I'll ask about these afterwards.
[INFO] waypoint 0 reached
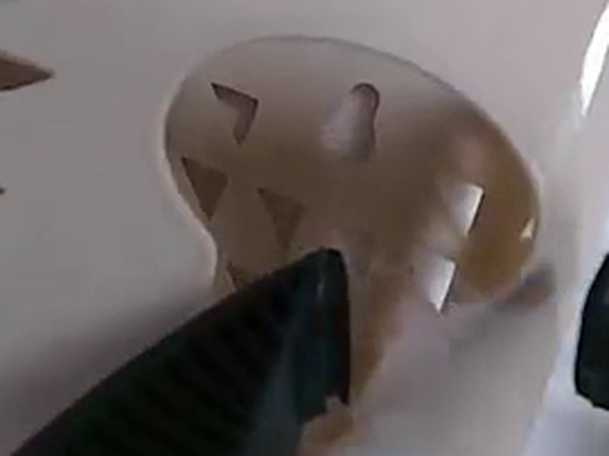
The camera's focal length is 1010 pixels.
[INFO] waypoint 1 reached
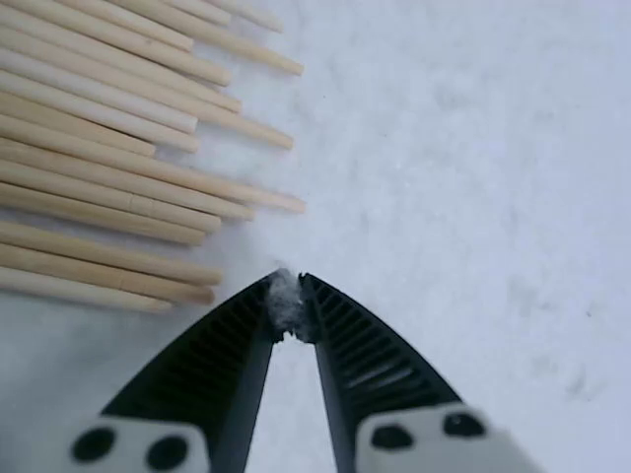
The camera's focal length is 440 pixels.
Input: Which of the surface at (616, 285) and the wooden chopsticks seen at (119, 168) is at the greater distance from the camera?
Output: surface at (616, 285)
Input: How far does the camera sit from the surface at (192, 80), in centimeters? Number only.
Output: 14
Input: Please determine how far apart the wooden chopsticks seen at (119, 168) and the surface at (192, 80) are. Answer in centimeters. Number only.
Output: 4
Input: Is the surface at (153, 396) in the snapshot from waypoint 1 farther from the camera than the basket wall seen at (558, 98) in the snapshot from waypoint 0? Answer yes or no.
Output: no
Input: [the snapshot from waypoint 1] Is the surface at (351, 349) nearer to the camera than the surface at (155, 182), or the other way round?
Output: surface at (351, 349)
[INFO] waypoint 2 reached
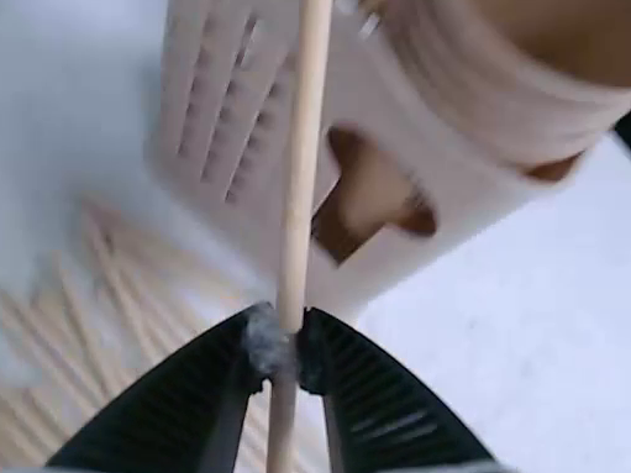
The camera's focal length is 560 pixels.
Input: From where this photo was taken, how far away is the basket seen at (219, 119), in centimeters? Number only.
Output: 22
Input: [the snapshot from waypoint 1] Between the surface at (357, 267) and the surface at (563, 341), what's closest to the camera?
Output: surface at (357, 267)
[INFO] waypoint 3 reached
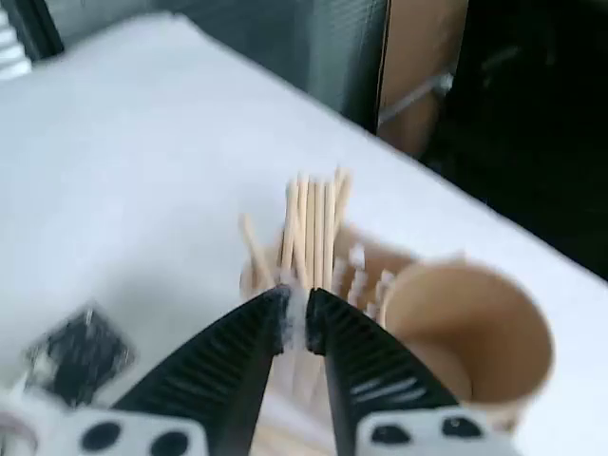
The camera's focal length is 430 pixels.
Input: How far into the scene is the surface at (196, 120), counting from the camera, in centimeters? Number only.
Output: 52
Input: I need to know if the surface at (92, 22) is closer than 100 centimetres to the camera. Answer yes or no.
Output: yes
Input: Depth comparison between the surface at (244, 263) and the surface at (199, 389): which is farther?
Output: surface at (244, 263)
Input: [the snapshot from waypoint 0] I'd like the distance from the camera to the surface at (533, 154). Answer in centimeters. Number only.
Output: 15
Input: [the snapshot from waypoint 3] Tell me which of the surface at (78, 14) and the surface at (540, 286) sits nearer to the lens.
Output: surface at (540, 286)
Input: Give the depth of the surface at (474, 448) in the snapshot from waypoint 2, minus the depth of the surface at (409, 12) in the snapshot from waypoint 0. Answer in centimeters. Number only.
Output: -6
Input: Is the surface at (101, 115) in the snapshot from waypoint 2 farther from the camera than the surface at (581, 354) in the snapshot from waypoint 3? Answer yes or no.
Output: no
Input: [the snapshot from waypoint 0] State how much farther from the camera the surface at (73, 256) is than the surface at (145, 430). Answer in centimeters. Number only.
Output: 4
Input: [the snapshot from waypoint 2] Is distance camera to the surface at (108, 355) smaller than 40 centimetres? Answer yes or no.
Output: yes
